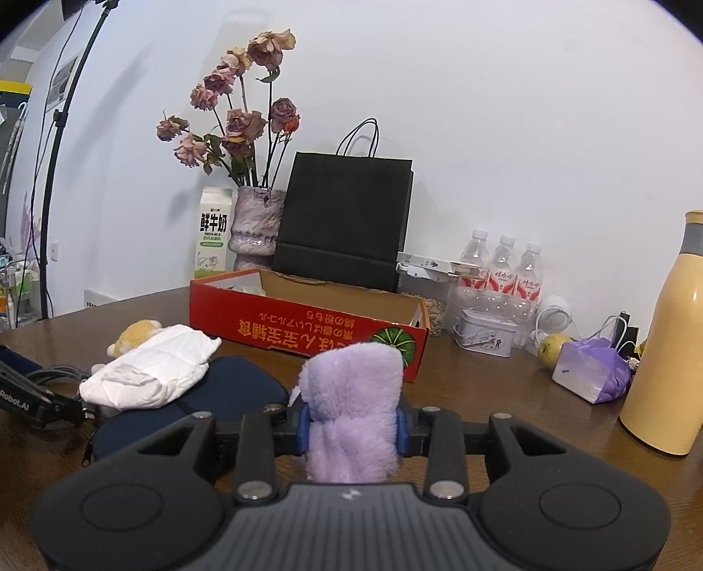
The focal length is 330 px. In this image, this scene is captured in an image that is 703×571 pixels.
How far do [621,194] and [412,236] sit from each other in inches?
21.34

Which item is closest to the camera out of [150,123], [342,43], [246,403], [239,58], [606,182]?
[246,403]

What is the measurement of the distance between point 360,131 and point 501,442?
0.76 metres

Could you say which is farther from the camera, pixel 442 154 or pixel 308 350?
pixel 442 154

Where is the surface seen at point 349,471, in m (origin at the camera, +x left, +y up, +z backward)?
(0.001, -0.052, -0.102)

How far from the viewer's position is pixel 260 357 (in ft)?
1.30

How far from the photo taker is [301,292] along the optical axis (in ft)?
2.07

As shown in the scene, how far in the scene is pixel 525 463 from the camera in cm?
6.0

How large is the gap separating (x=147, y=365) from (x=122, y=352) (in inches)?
3.56

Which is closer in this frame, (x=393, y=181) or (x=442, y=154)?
(x=393, y=181)

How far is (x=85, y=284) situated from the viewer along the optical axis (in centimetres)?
103.7

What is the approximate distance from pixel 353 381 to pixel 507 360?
525 millimetres

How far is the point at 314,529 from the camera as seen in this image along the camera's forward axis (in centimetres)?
4.5

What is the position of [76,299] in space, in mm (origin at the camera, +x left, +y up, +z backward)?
(1233, 80, -1074)

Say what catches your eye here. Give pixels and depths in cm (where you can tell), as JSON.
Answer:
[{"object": "milk carton", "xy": [213, 231], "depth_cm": 64.7}, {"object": "open red cardboard box", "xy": [308, 327], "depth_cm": 39.9}, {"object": "yellow bottle", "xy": [668, 338]}, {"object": "purple bag", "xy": [591, 371], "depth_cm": 39.5}, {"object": "tin", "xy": [486, 332], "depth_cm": 55.9}, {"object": "pear", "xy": [552, 347], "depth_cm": 49.7}]

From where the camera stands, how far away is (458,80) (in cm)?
58.7

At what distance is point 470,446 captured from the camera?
89 millimetres

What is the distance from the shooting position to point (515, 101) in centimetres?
56.4
